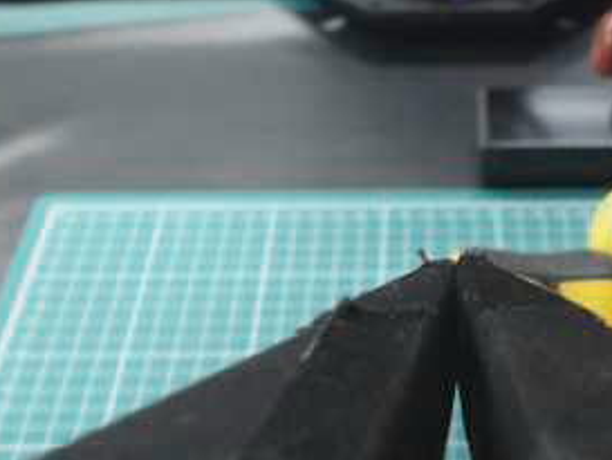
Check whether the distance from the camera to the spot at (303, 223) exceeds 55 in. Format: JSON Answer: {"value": false}
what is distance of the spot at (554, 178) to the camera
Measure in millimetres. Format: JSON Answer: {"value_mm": 594}
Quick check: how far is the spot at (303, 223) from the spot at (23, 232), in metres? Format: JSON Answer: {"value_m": 0.112}
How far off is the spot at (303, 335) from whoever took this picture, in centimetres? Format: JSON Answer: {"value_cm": 12.1}
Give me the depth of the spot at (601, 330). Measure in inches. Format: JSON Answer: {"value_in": 4.8}
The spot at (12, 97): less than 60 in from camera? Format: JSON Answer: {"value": true}
